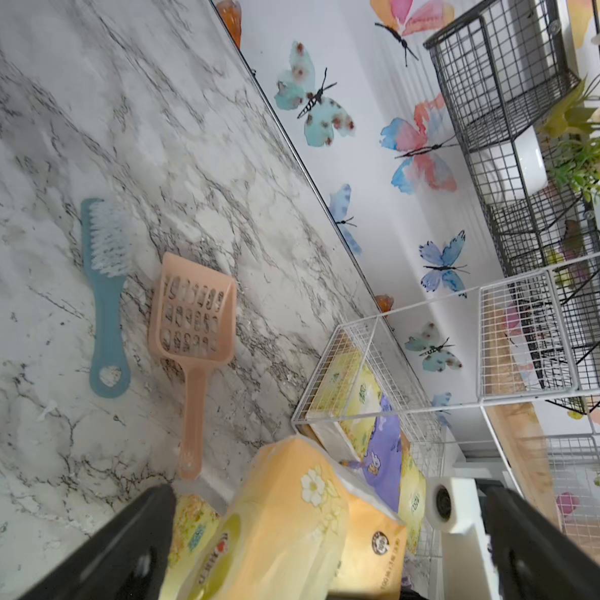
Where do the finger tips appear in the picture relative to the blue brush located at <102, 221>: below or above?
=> The finger tips appear below the blue brush located at <102, 221> in the picture.
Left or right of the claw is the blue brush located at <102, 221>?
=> I'm going with left.
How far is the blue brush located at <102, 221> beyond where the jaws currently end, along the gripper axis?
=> Roughly 0.236 meters ahead of the tips.
